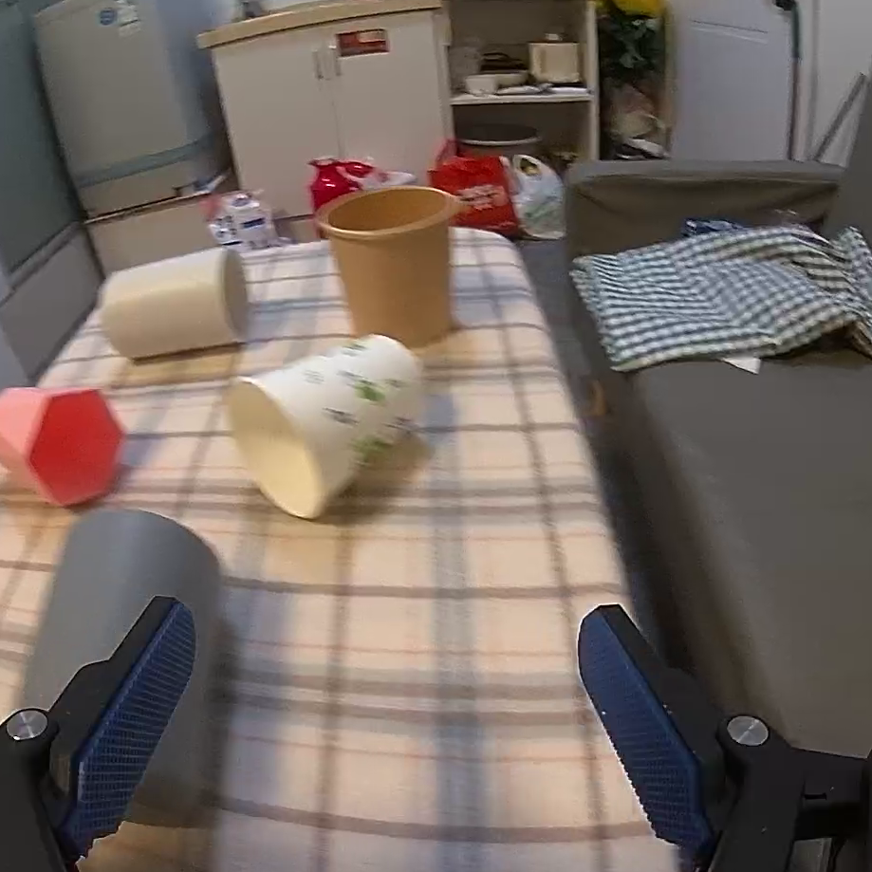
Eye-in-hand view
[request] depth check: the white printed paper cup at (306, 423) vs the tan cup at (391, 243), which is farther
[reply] tan cup
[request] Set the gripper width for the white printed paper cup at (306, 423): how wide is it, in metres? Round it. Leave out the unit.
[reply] 0.06
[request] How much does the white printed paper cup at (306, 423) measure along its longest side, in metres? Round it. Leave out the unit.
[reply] 0.10
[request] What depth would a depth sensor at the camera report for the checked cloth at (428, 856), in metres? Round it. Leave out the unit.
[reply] 0.16
